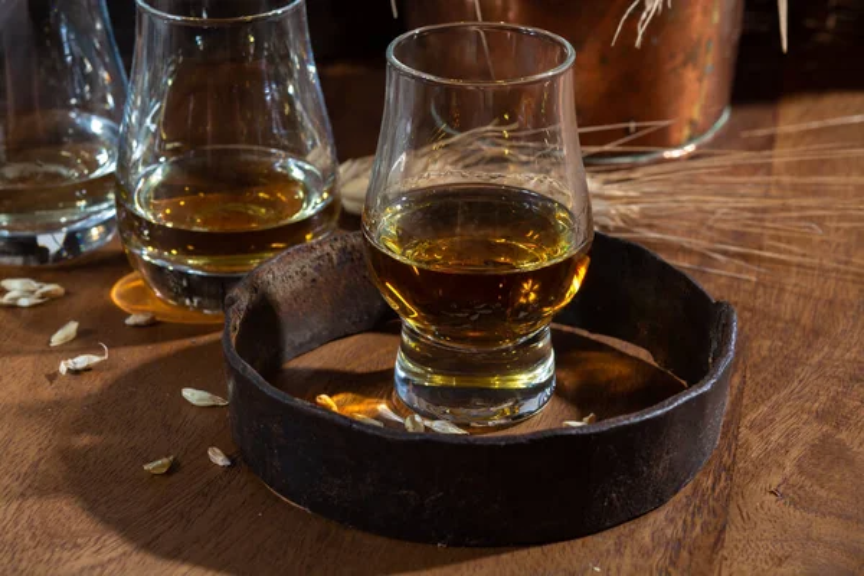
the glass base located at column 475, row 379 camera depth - 0.59 m
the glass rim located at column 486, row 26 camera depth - 0.59 m
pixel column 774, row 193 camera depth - 0.74 m
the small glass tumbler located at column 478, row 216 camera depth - 0.60 m
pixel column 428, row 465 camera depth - 0.53 m
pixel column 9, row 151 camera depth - 0.68 m
